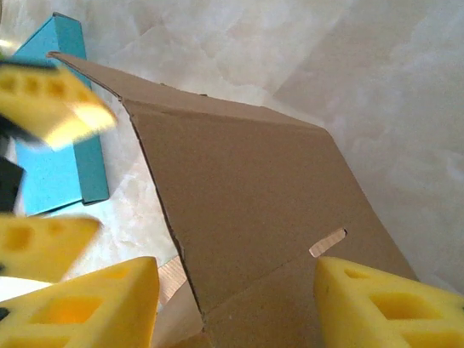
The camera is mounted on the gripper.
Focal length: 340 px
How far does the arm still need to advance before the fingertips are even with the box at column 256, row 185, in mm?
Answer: Around 23 millimetres to go.
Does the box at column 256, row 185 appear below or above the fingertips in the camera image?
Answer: In the camera image, the box at column 256, row 185 is above the fingertips.
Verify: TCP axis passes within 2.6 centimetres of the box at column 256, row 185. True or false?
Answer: true
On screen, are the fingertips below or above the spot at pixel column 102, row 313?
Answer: The fingertips appear above the spot at pixel column 102, row 313 in the photo.
